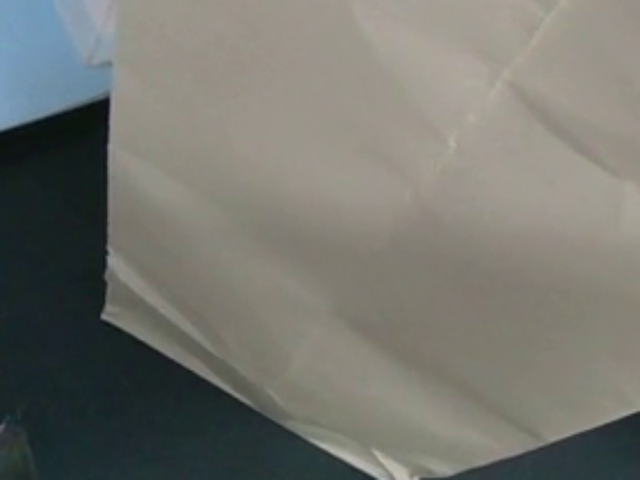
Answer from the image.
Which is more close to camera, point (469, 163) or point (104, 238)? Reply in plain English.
Point (469, 163) is nearer the lens.
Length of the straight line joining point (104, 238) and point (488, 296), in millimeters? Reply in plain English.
Estimated: 177 mm.
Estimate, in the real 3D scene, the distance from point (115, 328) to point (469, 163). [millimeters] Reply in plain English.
Somewhere around 187 mm.
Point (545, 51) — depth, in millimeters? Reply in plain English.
It's 103 mm away.
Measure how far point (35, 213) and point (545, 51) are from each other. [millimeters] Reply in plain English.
Best guess: 228 mm.
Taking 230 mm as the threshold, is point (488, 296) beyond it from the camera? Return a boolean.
False
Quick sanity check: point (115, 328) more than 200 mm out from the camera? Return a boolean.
True
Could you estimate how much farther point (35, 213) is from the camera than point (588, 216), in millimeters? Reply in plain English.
Just about 177 mm.
